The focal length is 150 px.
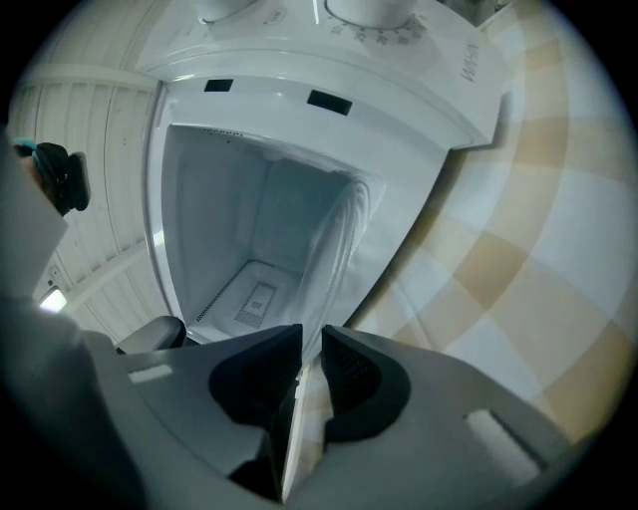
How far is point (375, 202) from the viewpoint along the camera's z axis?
0.092 metres

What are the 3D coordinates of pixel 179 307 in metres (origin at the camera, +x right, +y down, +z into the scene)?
(-0.196, 0.078, 0.165)

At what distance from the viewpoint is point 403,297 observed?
0.106m

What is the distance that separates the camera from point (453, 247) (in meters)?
0.076

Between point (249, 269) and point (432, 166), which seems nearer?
point (432, 166)

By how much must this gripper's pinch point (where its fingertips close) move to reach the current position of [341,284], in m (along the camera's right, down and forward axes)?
(0.027, -0.028, 0.014)

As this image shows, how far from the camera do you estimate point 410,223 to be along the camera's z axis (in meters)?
0.093

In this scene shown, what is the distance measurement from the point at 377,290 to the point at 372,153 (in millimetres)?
120

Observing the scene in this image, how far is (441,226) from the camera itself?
0.090 meters

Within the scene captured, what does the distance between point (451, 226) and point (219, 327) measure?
326 mm

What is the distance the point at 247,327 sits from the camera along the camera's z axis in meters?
0.259

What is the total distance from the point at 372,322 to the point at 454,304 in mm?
80

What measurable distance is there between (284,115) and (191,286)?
24.6 centimetres

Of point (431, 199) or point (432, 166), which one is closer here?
point (432, 166)

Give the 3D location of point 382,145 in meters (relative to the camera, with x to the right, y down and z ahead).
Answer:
(0.039, -0.064, 0.074)

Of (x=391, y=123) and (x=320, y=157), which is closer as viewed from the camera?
(x=391, y=123)

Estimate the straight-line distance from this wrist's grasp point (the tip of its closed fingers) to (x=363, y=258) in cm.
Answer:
6.4

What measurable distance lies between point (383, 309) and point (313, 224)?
0.277 m

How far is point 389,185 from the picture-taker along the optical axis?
0.084m

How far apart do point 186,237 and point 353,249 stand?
0.658 feet

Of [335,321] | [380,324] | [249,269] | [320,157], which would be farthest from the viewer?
[249,269]

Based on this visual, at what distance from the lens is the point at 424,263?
0.319 ft

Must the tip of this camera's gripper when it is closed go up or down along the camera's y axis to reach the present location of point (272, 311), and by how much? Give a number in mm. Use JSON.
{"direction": "down", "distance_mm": 79}

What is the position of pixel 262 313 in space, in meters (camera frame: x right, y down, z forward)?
(-0.119, 0.133, 0.309)

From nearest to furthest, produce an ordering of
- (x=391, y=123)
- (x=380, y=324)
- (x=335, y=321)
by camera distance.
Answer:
1. (x=391, y=123)
2. (x=380, y=324)
3. (x=335, y=321)

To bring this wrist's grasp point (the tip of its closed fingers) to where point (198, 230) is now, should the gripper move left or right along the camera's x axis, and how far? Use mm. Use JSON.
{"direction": "left", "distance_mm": 160}

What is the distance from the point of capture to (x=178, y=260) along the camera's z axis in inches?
5.88
